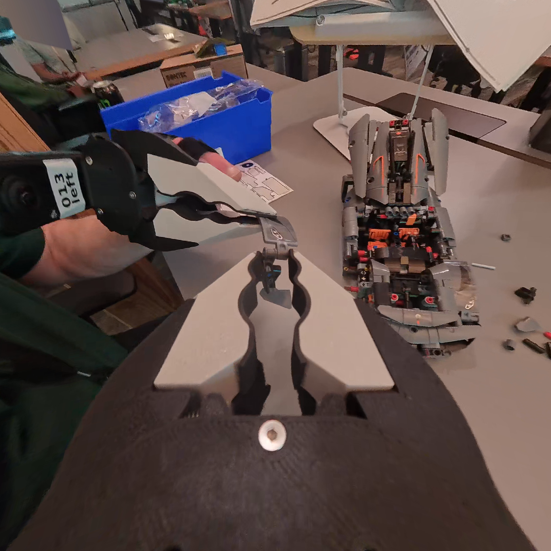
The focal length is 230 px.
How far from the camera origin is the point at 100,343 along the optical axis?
30.6 centimetres

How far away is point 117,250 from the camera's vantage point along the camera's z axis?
322 millimetres

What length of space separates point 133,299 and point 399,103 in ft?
3.195

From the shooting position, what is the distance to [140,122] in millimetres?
388

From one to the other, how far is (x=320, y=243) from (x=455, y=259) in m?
0.157

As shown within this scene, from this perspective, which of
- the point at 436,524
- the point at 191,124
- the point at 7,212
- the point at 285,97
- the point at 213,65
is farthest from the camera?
the point at 213,65

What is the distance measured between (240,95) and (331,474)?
0.530 meters

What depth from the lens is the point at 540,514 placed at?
0.541 ft

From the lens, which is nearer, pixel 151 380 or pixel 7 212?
pixel 151 380

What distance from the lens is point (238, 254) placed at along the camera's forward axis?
34.3 centimetres

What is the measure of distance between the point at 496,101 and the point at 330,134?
1.728 meters

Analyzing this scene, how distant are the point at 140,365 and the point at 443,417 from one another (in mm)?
82

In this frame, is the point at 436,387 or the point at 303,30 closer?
the point at 436,387

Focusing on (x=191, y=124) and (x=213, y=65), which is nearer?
(x=191, y=124)

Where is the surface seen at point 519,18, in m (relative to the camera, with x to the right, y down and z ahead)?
(0.295, -0.310, 0.280)

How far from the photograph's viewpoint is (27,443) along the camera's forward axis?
202mm

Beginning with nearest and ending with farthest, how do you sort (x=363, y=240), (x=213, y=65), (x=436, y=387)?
(x=436, y=387) → (x=363, y=240) → (x=213, y=65)

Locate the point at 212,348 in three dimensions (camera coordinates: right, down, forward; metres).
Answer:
(-0.020, 0.023, 0.073)

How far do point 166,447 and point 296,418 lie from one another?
2.7 cm

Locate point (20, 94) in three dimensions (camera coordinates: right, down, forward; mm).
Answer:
(-1455, -1034, 1320)

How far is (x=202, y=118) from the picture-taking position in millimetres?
384

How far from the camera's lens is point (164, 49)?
4.521 feet

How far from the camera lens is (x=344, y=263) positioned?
11.73 inches
